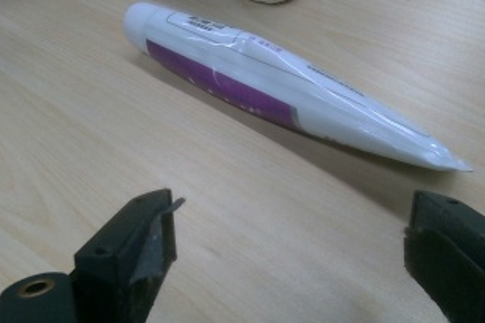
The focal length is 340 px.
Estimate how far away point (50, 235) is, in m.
0.152
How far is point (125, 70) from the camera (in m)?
0.211
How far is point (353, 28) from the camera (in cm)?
22.3
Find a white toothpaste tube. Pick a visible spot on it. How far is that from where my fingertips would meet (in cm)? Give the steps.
Where the fingertips would meet: pixel (285, 205), depth ≈ 11.2 cm
White toothpaste tube: pixel (244, 69), depth ≈ 16.9 cm
Forward = object depth - fingertip depth = 16.9 - 11.2 = 5.7 cm
Right of the fingertips ≈ -1.6 cm
Down from the fingertips ≈ -6.5 cm
Total distance = √(forward² + right² + down²) = √(5.7² + (-1.6)² + (-6.5)²) = 8.8 cm
